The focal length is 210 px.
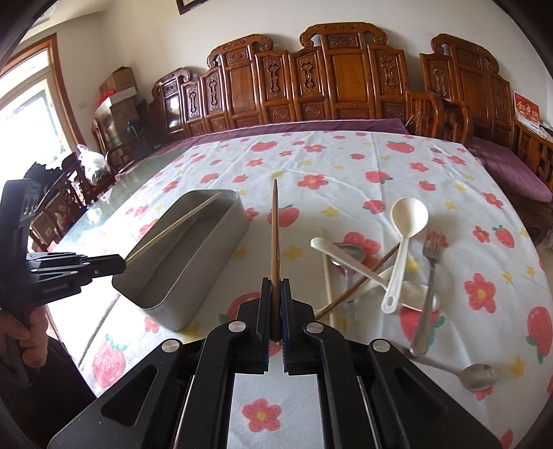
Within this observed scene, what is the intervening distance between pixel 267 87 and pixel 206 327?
1389mm

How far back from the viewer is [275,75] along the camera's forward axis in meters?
1.073

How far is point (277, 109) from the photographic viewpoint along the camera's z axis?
1.191 metres

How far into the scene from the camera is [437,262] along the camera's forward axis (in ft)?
0.669

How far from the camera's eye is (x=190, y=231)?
13.70 inches

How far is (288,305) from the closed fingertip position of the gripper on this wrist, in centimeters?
3.4

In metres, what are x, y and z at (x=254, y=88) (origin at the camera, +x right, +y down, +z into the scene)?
(-0.138, -0.953, 1.167)

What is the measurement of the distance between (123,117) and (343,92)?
1875 millimetres

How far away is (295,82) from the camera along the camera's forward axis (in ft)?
3.465

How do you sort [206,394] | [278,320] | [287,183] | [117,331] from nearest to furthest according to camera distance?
1. [206,394]
2. [278,320]
3. [117,331]
4. [287,183]

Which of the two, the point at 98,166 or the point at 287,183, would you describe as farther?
the point at 98,166

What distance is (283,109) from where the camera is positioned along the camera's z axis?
117.9cm

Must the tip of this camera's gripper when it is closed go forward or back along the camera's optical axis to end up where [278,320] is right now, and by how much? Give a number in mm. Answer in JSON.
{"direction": "back", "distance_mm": 31}

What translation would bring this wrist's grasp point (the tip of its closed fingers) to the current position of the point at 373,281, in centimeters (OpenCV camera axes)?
(10.4, 1.5, 7.6)

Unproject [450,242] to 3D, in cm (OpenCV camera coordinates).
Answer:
(23.9, 1.2, 21.8)

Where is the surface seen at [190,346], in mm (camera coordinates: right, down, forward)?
(-34, 46, 72)

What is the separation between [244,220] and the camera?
0.311 metres

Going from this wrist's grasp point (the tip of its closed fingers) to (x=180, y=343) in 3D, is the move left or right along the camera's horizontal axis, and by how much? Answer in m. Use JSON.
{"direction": "left", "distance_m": 0.037}

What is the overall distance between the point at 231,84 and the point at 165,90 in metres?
0.716

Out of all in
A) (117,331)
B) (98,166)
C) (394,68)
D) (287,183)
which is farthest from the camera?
(98,166)

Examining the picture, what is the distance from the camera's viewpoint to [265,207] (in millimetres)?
355

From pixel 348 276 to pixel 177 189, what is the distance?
461 mm

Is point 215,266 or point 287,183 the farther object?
point 287,183

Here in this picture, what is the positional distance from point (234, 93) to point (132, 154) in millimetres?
1060

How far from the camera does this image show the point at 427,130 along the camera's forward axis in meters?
0.609

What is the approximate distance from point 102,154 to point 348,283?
86.19 inches

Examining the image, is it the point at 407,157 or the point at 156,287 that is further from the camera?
the point at 407,157
